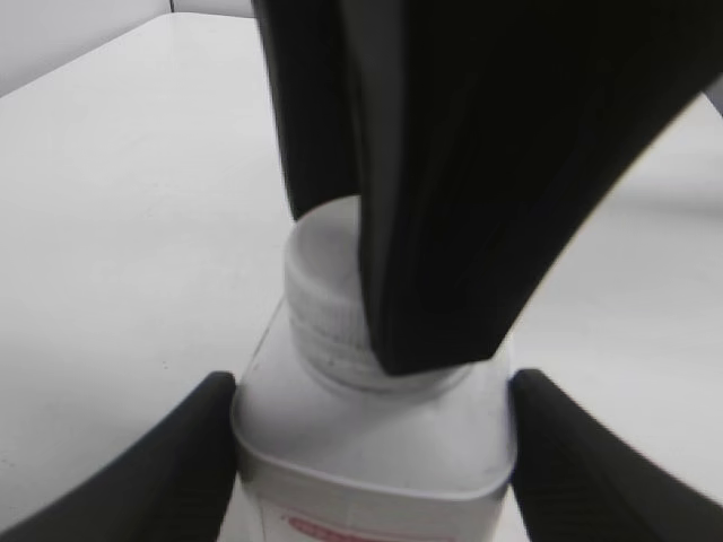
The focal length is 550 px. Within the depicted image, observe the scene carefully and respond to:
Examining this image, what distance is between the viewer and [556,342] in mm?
248

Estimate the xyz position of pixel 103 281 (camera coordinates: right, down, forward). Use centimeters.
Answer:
(-12.5, 1.4, 27.1)

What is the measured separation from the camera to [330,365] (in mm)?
98

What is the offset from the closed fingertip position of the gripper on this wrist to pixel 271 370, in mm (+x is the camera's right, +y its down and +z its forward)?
(-20, -12, -12)

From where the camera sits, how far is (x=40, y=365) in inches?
9.05

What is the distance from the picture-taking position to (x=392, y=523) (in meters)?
0.100

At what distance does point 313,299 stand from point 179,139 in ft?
1.092

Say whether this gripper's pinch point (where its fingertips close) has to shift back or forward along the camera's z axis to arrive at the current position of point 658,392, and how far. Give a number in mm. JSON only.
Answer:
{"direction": "forward", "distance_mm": 108}

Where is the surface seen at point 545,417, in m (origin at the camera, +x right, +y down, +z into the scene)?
(0.032, 0.029, 0.099)

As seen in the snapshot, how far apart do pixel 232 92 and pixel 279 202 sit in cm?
17.4

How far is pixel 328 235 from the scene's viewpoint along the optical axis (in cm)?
10.4

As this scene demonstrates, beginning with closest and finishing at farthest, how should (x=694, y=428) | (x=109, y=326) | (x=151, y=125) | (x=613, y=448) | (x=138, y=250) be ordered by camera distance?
(x=613, y=448), (x=694, y=428), (x=109, y=326), (x=138, y=250), (x=151, y=125)

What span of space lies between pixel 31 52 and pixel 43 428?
1.350 feet

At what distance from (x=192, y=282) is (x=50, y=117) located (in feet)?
0.761

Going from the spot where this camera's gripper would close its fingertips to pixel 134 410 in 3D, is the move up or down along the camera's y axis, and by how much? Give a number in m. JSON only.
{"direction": "down", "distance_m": 0.025}

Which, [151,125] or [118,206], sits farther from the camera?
[151,125]

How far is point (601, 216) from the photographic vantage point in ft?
1.075

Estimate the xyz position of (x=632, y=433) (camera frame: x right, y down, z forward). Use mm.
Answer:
(102, 68, 212)

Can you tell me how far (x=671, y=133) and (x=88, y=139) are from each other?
0.419 metres

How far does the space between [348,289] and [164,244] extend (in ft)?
0.750

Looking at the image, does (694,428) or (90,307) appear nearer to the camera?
(694,428)

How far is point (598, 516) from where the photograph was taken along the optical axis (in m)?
0.080

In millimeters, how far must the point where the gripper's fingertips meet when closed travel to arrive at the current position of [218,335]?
142

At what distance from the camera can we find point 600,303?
0.269 meters

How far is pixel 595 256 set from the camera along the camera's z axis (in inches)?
11.70

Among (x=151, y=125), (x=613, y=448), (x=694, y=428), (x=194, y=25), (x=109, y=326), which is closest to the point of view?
(x=613, y=448)

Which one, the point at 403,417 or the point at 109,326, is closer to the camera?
the point at 403,417
